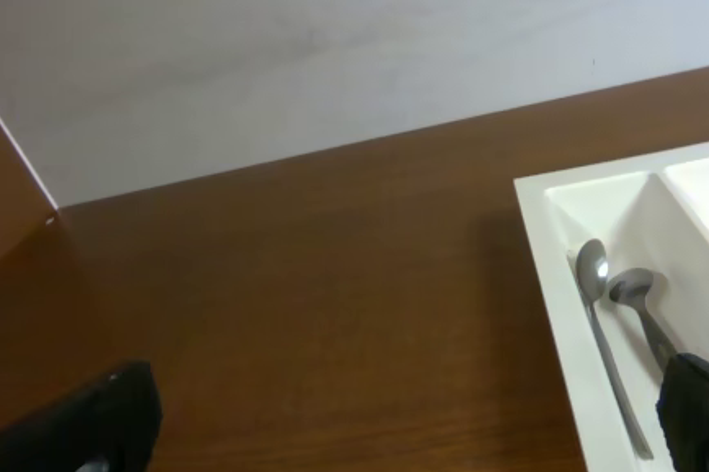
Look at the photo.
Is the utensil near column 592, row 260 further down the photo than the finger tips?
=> no
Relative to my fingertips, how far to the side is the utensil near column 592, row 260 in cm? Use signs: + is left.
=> -11.0
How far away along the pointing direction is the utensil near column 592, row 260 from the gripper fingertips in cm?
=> 20.6
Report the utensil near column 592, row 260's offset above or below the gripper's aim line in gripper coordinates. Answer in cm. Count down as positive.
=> 10.6
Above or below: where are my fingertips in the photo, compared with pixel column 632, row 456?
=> above
